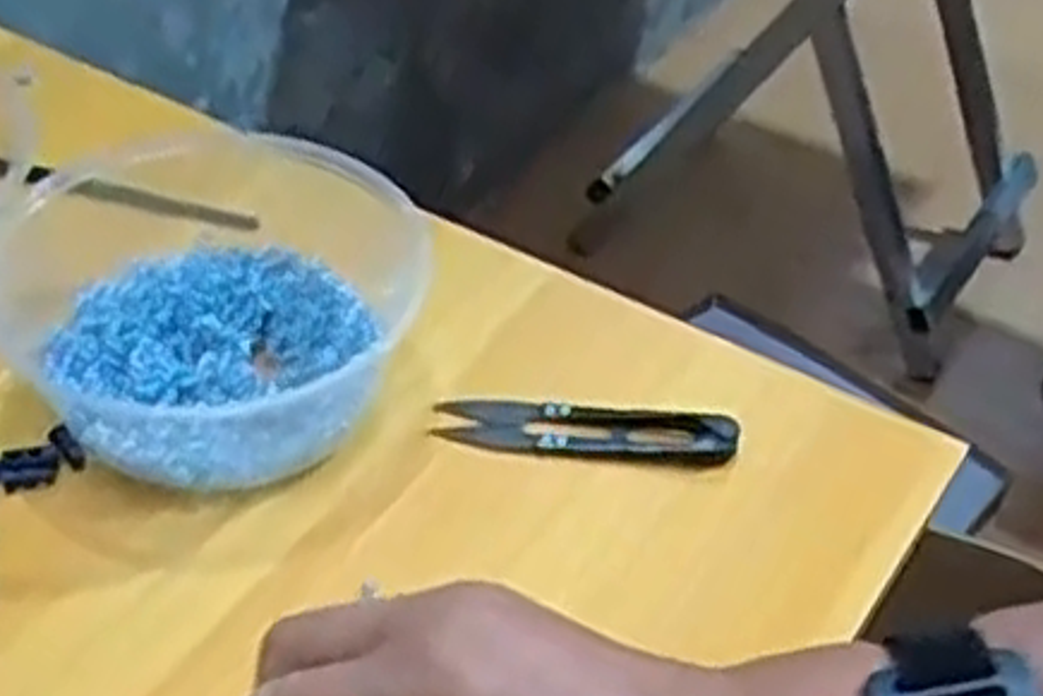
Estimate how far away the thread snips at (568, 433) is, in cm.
48.2
